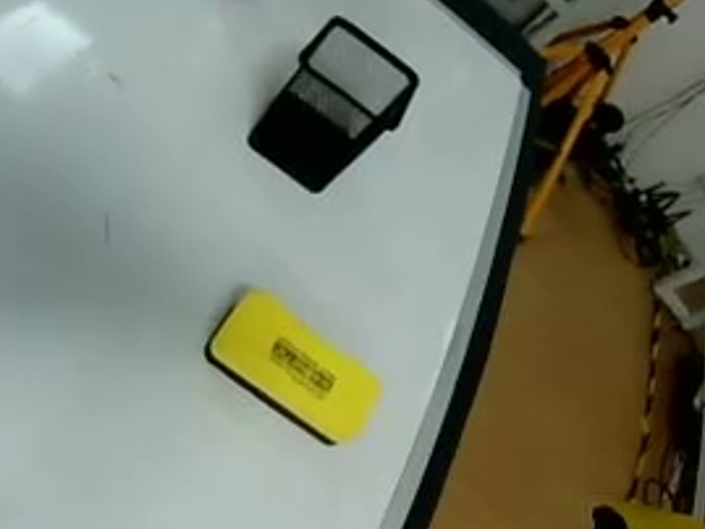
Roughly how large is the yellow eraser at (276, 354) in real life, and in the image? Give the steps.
Physical size ≈ 11.1 cm
Edge pixels: (226, 317), (366, 422)
Size in pixels = √((366 − 226)² + (422 − 317)²) = 175 px
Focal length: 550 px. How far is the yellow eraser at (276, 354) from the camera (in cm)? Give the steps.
Depth = focal length × physical size / size in pixels = 550 × 11.1 / 175 = 34.9 cm
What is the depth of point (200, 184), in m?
0.38
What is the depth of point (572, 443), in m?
1.53
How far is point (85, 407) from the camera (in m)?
0.30
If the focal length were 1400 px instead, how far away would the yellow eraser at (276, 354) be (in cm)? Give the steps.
Depth = focal length × physical size / size in pixels = 1400 × 11.1 / 175 = 88.8 cm
